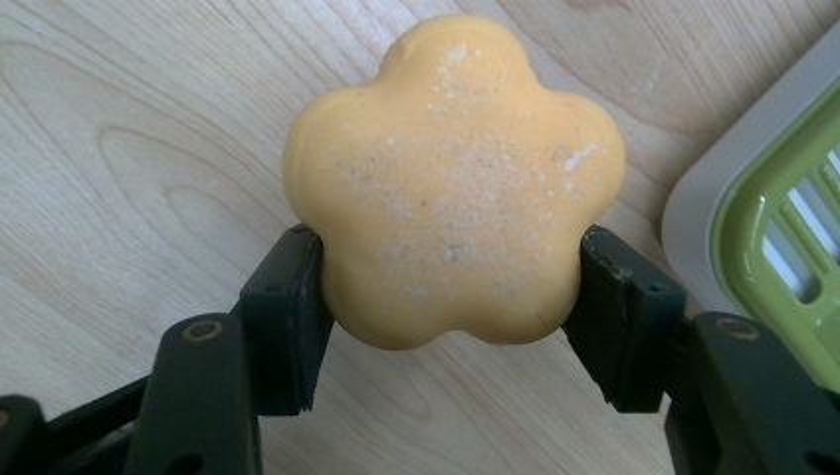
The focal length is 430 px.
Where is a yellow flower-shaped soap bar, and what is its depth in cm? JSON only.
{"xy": [454, 183], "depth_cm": 7.2}
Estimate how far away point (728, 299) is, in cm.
11.9
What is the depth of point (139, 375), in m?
0.124
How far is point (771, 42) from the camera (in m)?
0.135
